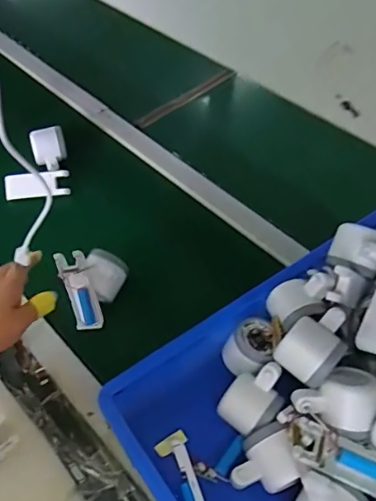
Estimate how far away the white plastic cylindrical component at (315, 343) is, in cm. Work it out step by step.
Edge pixels: (342, 310), (291, 374)
Real size ≈ 8.6 cm
Apparent size = √((342 - 291)² + (374 - 310)²) = 82 px
Focal length ≈ 480 px
Depth = focal length · real size / apparent size = 480 · 8.6 / 82 = 50.3 cm
